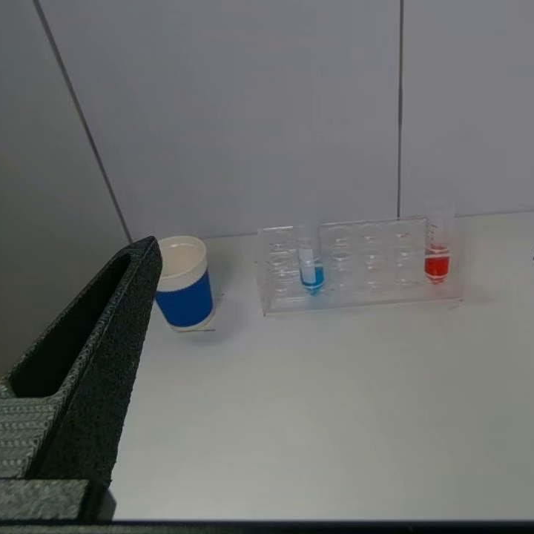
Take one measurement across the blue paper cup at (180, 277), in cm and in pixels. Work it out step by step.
True span ≈ 10.9 cm
Endpoints: (176, 236), (187, 329)
Apparent span = sqrt((187 - 176)^2 + (329 - 236)^2) = 94 px
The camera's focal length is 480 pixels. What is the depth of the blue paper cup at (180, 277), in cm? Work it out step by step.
Depth = focal length * true span / apparent span = 480 * 10.9 / 94 = 55.7 cm
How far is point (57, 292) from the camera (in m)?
0.85
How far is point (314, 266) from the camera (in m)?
0.57
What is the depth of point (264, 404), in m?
0.47
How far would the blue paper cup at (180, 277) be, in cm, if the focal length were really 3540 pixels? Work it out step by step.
Depth = focal length * true span / apparent span = 3540 * 10.9 / 94 = 410.5 cm
